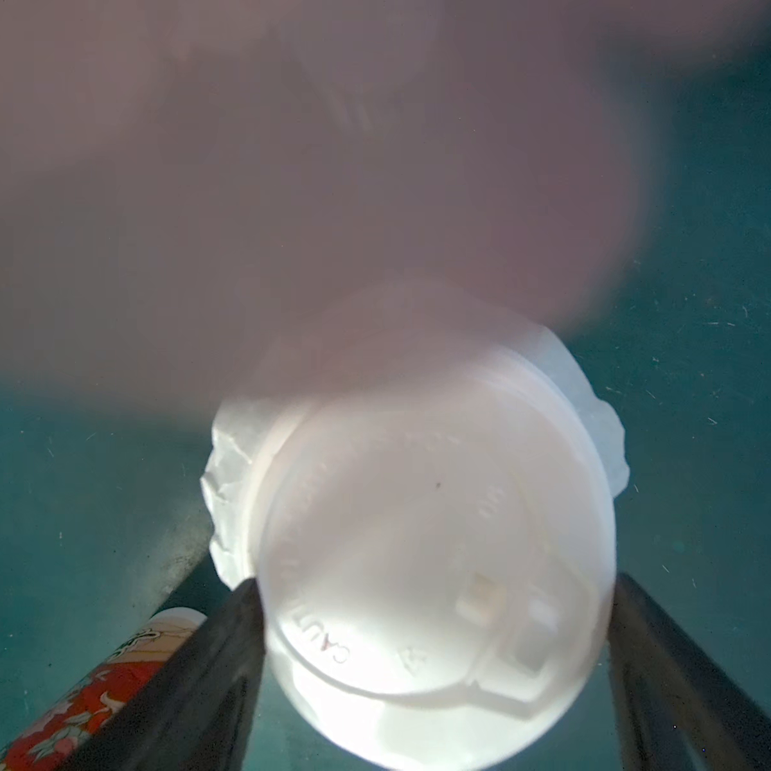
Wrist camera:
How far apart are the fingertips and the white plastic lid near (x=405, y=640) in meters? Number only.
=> 0.017
